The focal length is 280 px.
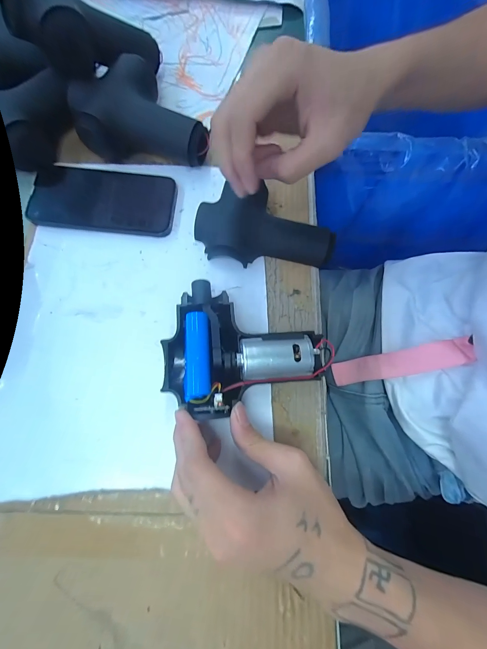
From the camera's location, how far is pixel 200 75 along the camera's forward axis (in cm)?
35.1

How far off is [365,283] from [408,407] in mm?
180

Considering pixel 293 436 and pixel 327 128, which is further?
pixel 293 436

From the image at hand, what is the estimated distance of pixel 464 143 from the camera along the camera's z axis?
324 millimetres

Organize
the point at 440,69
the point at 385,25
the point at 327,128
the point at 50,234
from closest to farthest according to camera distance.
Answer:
1. the point at 327,128
2. the point at 440,69
3. the point at 50,234
4. the point at 385,25

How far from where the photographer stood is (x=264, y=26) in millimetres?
375

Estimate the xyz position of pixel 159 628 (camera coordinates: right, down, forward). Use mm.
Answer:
(-61, 220, 199)

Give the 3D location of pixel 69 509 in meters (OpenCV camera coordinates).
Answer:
(-0.137, 0.146, 0.217)

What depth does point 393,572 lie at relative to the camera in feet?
0.579

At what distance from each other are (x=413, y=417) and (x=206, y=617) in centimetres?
28.3

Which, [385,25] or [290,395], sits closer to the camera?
[290,395]

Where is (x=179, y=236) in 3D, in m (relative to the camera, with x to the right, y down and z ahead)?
(-0.067, -0.093, 0.290)

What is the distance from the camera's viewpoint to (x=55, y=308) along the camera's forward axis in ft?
0.851

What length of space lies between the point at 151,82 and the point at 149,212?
0.479ft

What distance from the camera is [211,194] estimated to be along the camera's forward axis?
30.5 cm

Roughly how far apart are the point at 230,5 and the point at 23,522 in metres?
0.636

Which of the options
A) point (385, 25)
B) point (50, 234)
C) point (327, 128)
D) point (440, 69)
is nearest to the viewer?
point (327, 128)

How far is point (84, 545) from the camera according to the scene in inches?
8.38

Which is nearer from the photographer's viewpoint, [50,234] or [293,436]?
[293,436]

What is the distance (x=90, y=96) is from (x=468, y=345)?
1.596ft

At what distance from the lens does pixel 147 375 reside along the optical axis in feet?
0.835

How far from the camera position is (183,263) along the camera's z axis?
0.927 feet

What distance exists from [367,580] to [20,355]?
311 mm
